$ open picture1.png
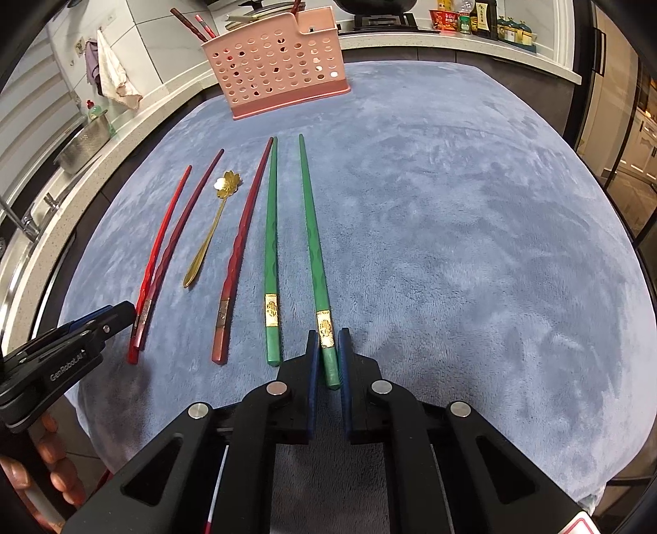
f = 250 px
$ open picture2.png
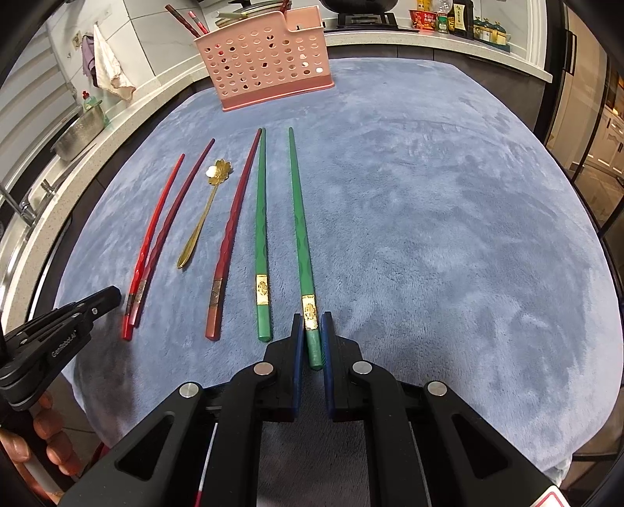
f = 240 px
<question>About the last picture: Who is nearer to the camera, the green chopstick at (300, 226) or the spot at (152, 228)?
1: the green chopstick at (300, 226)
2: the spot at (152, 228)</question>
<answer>1: the green chopstick at (300, 226)</answer>
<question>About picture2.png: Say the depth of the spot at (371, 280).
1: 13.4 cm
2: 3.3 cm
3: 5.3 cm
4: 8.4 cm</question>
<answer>1: 13.4 cm</answer>
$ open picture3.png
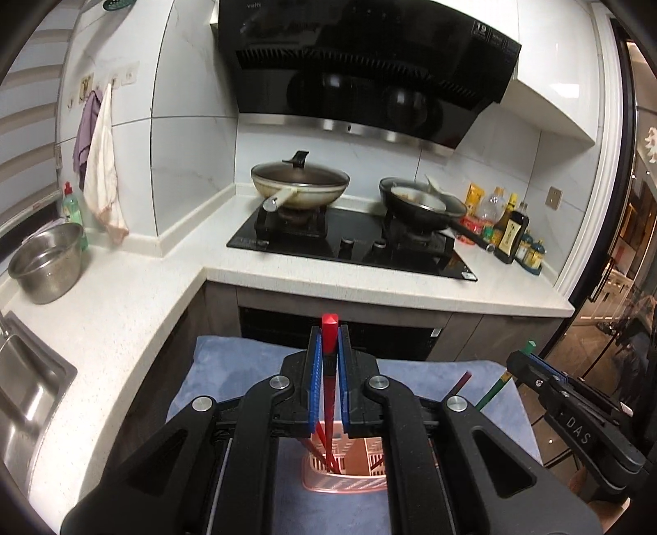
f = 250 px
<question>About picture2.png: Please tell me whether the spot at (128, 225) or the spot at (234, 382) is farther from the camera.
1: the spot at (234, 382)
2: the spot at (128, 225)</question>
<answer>2: the spot at (128, 225)</answer>
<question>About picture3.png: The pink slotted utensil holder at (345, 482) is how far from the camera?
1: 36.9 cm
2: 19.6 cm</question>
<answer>2: 19.6 cm</answer>
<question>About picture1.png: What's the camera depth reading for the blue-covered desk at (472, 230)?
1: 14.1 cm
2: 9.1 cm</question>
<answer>1: 14.1 cm</answer>
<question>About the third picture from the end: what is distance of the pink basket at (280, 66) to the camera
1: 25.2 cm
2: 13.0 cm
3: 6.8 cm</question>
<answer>1: 25.2 cm</answer>
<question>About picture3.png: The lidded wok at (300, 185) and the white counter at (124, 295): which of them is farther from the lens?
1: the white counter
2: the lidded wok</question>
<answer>2: the lidded wok</answer>
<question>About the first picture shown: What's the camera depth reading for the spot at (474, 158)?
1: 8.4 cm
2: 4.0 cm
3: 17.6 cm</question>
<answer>3: 17.6 cm</answer>
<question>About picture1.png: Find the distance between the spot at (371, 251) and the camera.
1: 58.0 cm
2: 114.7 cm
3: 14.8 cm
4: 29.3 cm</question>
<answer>3: 14.8 cm</answer>
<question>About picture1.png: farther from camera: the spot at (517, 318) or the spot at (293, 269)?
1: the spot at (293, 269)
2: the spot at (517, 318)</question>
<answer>1: the spot at (293, 269)</answer>
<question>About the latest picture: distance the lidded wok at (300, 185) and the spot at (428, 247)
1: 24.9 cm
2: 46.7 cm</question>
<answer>2: 46.7 cm</answer>
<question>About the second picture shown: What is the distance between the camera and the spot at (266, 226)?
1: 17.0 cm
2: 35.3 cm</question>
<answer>1: 17.0 cm</answer>
